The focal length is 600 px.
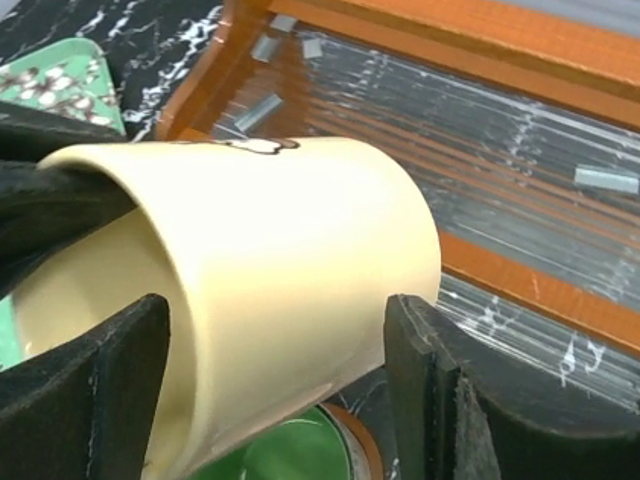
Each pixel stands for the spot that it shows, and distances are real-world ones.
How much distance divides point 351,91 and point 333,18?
5.7 cm

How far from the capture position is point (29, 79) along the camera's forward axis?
2.137ft

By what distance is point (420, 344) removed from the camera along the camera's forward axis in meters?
0.106

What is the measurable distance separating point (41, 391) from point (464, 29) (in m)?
0.195

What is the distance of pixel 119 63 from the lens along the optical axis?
0.644 metres

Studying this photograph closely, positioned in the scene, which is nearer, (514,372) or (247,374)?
(514,372)

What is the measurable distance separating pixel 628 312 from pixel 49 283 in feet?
0.884

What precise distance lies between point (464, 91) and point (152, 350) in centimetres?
30.1

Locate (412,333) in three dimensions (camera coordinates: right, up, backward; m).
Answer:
(0.017, -0.018, -0.113)

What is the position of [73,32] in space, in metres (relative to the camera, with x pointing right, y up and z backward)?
(-0.283, 0.238, -0.676)

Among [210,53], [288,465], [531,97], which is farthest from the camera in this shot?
[288,465]

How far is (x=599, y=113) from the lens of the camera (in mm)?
344

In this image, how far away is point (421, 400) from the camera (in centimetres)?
10.2

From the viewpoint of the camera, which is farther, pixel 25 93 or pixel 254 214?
pixel 25 93

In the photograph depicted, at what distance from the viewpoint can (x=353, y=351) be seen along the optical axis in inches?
5.99

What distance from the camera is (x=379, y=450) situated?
445 mm

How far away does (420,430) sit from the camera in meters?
0.103

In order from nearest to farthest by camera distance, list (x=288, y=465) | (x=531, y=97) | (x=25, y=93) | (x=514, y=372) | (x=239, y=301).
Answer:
(x=514, y=372)
(x=239, y=301)
(x=531, y=97)
(x=288, y=465)
(x=25, y=93)

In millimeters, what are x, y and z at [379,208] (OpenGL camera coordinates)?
(16, 8, -161)

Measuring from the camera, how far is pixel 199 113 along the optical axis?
40.0 cm

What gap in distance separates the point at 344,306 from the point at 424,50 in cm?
28.1

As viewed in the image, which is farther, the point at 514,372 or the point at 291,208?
the point at 291,208
